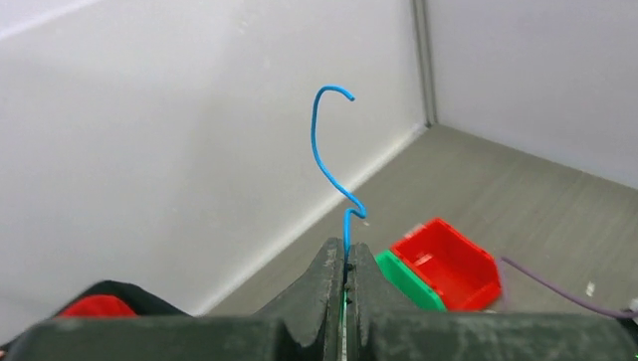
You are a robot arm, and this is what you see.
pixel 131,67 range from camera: 676 mm
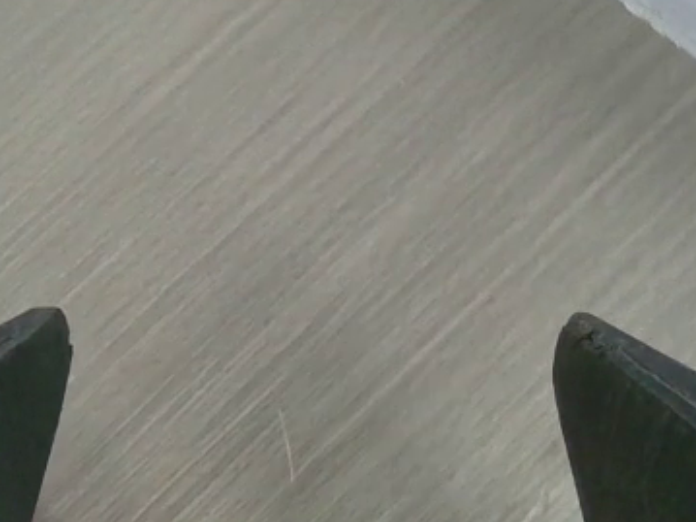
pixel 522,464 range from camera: 320 mm
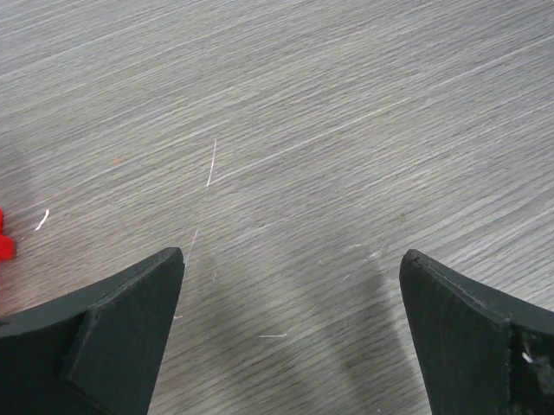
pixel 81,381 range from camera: 83 mm
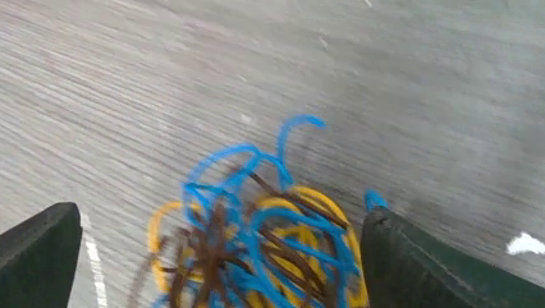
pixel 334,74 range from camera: 207 mm
